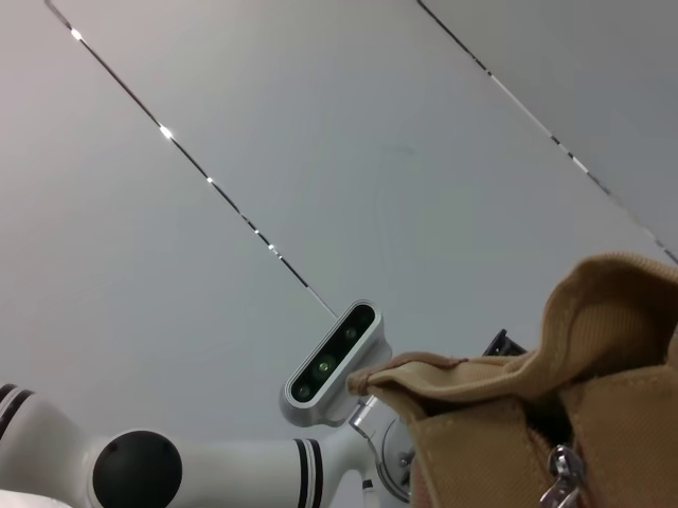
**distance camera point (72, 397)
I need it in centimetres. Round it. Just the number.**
84

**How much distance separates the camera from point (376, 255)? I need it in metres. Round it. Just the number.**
0.92

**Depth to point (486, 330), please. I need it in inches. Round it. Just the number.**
36

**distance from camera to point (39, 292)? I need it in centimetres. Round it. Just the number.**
86

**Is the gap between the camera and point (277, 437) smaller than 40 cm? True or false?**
false

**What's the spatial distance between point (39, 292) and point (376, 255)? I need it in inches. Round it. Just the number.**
18

